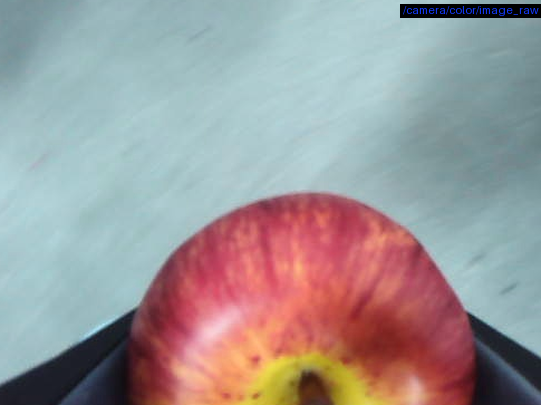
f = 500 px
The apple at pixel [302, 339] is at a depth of 8 cm.
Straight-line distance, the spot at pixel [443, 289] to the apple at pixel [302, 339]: 3 cm.
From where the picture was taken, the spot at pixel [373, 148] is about 27 cm away.
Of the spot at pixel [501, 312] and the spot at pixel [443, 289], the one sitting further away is the spot at pixel [501, 312].
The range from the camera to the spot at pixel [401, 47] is 27 cm.
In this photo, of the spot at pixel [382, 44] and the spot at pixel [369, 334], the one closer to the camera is the spot at pixel [369, 334].
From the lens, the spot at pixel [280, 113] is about 27 cm away.
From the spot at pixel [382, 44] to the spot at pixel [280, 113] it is 7 cm.
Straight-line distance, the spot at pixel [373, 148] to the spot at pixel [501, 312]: 12 cm.
